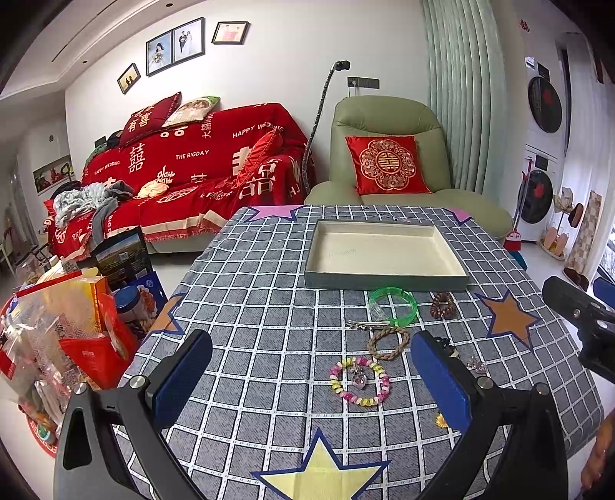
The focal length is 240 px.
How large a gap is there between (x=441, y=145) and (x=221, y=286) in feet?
5.011

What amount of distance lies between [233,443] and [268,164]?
105.1 cm

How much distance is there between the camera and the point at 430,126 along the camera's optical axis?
3.982 feet

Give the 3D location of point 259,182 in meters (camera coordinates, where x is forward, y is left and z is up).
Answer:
(1.039, 0.236, 0.374)

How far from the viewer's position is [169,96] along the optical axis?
1486 millimetres

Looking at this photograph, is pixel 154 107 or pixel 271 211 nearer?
pixel 271 211

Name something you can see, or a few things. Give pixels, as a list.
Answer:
- pink-and-yellow bead bracelet (359, 381)

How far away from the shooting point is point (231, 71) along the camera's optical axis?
1.414m

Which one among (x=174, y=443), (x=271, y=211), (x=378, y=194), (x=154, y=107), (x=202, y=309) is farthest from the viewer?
(x=154, y=107)

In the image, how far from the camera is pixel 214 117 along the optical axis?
1.448m

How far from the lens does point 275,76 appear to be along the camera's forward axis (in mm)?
1449

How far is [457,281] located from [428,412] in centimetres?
23.2

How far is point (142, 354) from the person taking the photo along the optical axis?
10.64 inches

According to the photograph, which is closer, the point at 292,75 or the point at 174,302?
the point at 174,302

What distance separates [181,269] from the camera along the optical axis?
135.6cm

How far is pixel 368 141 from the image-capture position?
3.838ft

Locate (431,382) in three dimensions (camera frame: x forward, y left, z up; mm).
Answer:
(80, -50, -49)

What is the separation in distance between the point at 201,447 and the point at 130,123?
95.24 inches
